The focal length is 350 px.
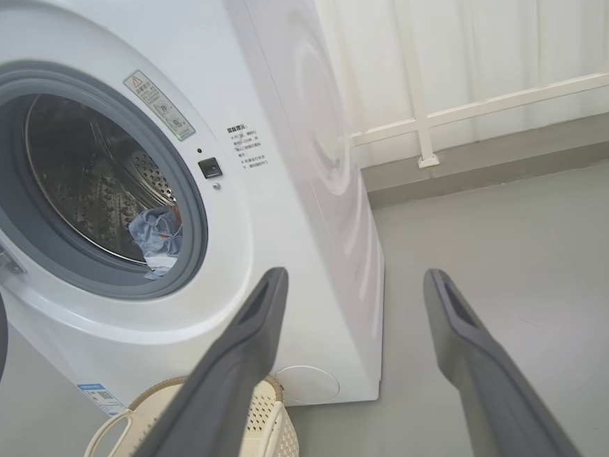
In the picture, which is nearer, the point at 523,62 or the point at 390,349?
the point at 390,349

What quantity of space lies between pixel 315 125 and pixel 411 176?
2.621ft

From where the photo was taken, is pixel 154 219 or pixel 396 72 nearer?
pixel 154 219

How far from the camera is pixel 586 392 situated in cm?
46.1

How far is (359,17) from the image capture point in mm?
1187

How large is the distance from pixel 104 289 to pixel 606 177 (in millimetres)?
1296

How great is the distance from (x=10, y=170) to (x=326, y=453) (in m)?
0.65

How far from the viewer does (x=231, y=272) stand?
0.50 m

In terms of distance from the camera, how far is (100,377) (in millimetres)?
678

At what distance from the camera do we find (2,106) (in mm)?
454

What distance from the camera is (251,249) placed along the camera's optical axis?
0.46 m

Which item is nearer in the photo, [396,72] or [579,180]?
[579,180]

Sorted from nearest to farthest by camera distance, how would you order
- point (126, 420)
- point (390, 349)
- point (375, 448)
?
point (375, 448), point (126, 420), point (390, 349)

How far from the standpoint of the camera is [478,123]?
50.49 inches

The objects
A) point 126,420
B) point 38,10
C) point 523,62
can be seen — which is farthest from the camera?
point 523,62

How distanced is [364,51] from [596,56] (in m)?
0.78

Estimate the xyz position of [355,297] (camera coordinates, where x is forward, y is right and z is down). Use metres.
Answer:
(0.549, 0.081, 0.113)

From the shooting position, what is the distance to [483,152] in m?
1.20

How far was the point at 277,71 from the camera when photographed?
1.343 ft

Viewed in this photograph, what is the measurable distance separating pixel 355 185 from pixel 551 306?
0.47m

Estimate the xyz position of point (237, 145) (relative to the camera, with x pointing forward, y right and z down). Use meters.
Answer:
(0.383, -0.071, -0.088)

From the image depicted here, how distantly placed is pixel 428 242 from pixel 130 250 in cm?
73.3

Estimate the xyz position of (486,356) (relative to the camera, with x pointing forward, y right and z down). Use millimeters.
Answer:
(69, 39, 28)
